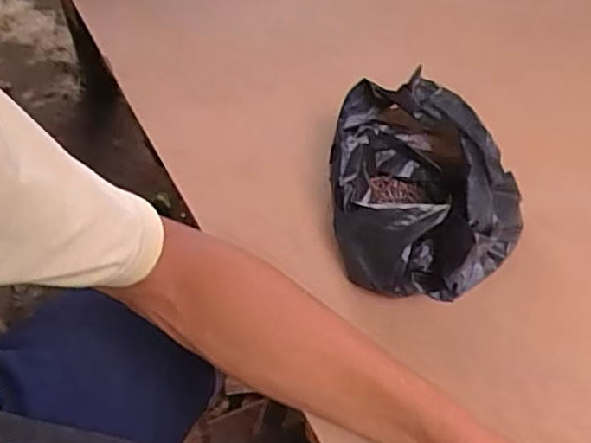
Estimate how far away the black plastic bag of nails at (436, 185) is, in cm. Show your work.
Endpoints: (420, 67), (419, 295)
True size ≈ 20.3 cm
Size in pixels = √((420 − 419)² + (295 − 67)²) = 228 px
Focal length ≈ 630 px
Distance from the camera = focal length × true size / size in pixels = 630 × 20.3 / 228 = 56.1 cm
